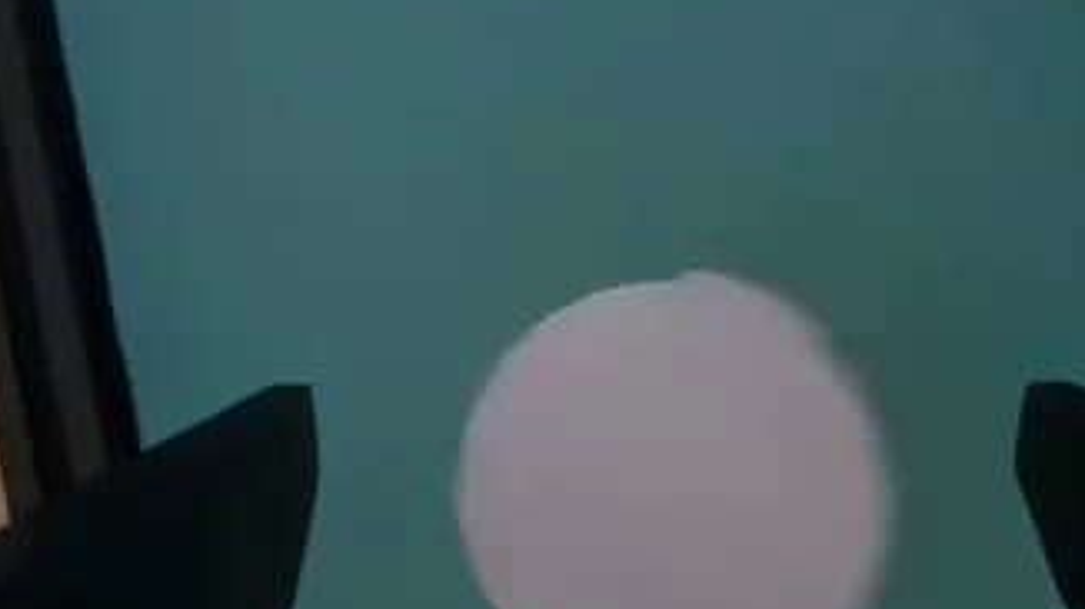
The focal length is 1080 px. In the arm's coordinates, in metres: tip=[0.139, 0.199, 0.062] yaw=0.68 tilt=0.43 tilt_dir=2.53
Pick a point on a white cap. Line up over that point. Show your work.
White cap: at (673, 487)
Going straight down, the gripper lands at: (674, 437)
Error right in the picture ≈ 0.000 m
Error up in the picture ≈ -0.005 m
Picture right, in the arm's axes = (cos(yaw), sin(yaw)) = (cos(0.68), sin(0.68)) = (0.778, 0.629)
Picture up, in the arm's axes = (-sin(yaw), cos(yaw)) = (-0.629, 0.778)
Move = error right · picture right + error up · picture up = 0.000 · (0.778, 0.629) + (-0.005) · (-0.629, 0.778) = (0.003, -0.004) m
New position = tip + move = (0.139, 0.199) + (0.003, -0.004) = (0.142, 0.195) m
Distance to move = √(0.003² + (-0.004)²) = 0.005 m
Lined up before moving (within 0.02 m)? 0.005 < 0.02, so yes
